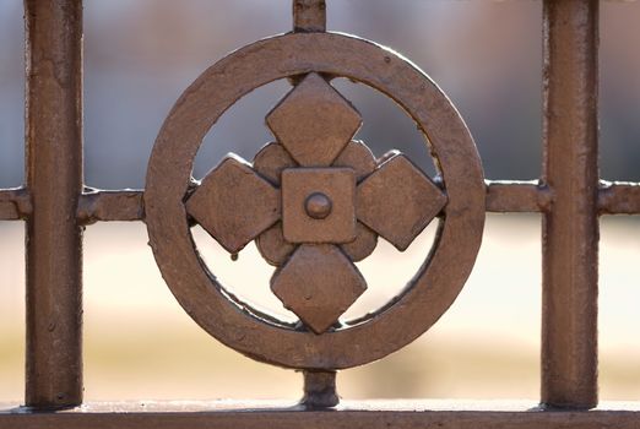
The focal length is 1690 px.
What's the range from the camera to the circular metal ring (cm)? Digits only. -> 65.2
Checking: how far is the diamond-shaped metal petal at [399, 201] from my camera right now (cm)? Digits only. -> 65.4
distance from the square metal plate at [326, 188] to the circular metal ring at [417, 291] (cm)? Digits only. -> 5.3
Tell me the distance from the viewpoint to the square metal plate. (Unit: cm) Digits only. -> 64.9
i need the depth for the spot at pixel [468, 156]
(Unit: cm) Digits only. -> 65.4
